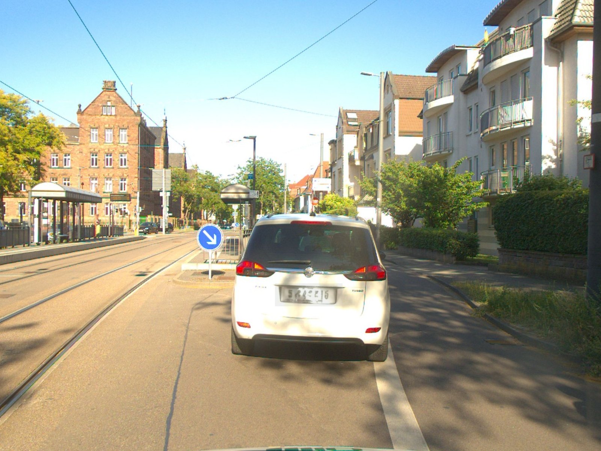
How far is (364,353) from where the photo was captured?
7.00 m

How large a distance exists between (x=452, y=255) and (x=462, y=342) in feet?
51.7

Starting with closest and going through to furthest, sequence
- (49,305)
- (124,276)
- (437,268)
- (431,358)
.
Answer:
(431,358) → (49,305) → (124,276) → (437,268)

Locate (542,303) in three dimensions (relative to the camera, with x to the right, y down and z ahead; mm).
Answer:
(3544, 1083, 8997)

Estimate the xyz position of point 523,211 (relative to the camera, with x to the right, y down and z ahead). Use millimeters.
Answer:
(6405, -395, 17603)

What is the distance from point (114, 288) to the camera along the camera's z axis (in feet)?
45.9

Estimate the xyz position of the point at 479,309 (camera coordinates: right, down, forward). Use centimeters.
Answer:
(341, 152, 1172)

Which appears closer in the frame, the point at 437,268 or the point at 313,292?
the point at 313,292

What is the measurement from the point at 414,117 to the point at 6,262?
36.5 metres

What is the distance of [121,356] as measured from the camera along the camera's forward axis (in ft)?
22.9

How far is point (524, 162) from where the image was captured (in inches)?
1069

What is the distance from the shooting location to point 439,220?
96.0 feet

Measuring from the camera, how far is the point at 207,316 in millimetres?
9897

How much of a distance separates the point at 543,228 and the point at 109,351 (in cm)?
1302

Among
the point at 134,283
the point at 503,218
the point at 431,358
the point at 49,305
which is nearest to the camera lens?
the point at 431,358

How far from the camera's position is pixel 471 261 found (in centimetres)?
2355

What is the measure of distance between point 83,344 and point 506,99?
83.7ft

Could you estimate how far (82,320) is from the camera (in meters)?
9.43

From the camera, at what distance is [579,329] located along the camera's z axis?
795cm

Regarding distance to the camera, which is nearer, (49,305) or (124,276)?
(49,305)

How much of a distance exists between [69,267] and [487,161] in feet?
67.7

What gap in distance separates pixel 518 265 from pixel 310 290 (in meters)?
13.6

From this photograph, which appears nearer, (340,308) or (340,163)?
(340,308)
